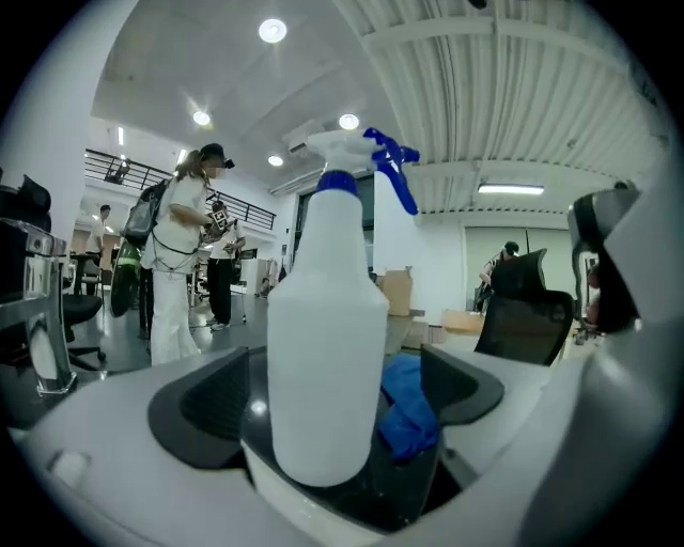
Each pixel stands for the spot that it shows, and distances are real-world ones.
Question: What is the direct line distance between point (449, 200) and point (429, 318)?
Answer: 2.70 m

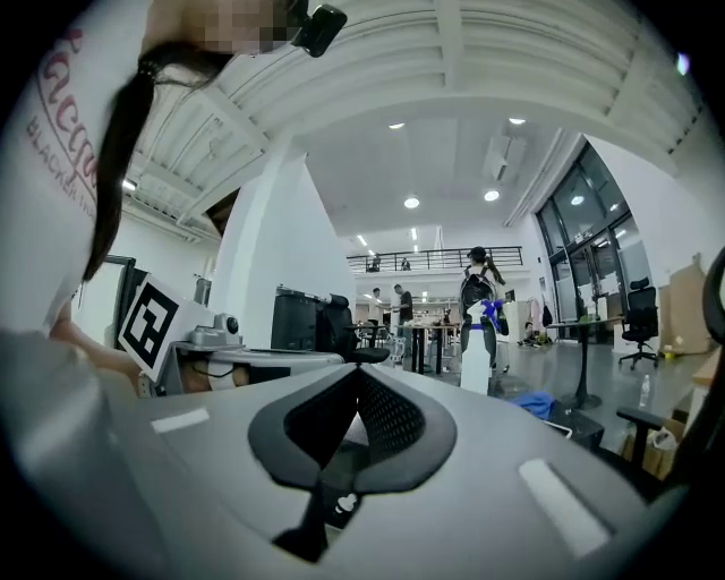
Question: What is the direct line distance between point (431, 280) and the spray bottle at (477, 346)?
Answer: 5.75 m

